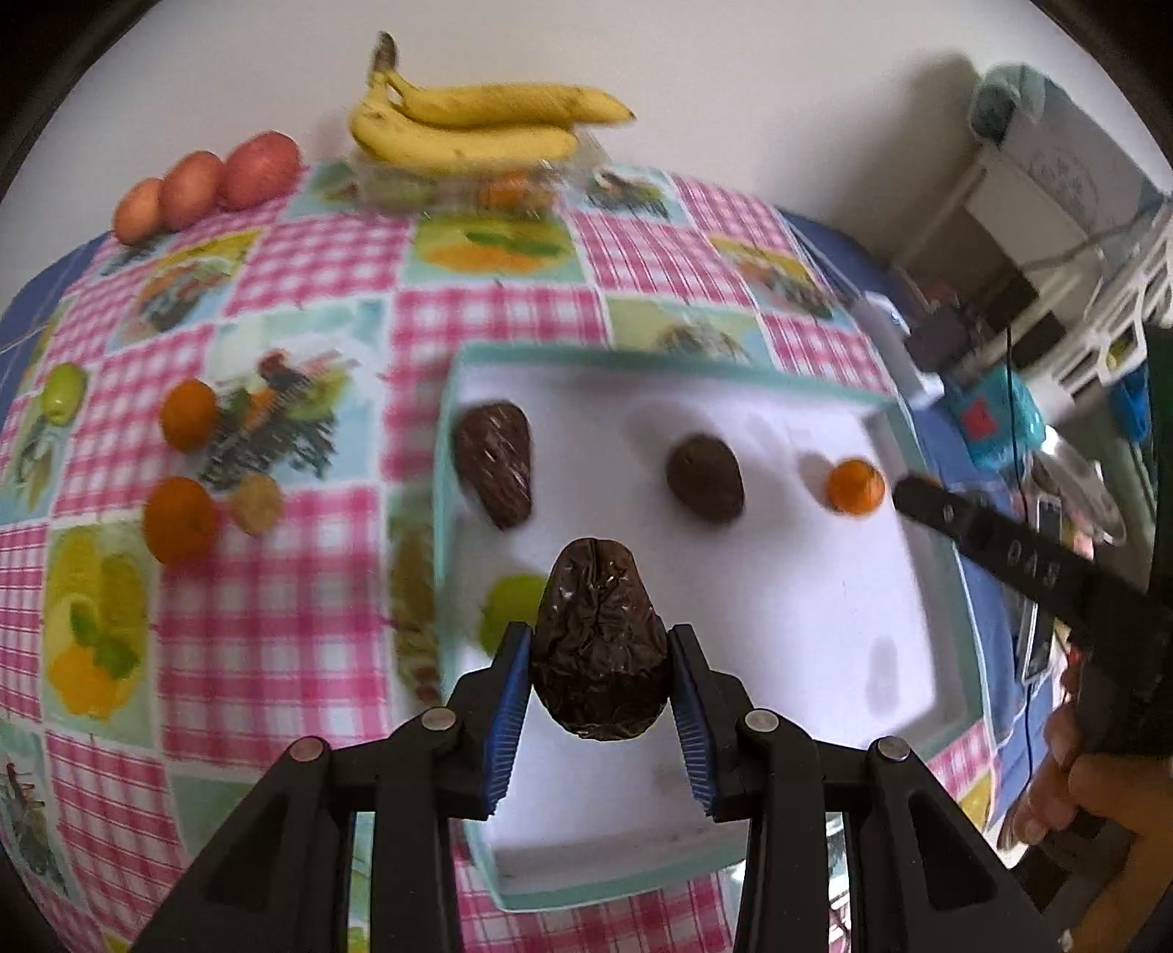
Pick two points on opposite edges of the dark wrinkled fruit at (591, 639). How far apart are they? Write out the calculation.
Actual size ≈ 3.3 cm
Edge pixels: (533, 639), (666, 639)
Apparent size = 666 - 533 = 133 px
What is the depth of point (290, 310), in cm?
20.7
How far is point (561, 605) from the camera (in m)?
0.11
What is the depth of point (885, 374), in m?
0.32
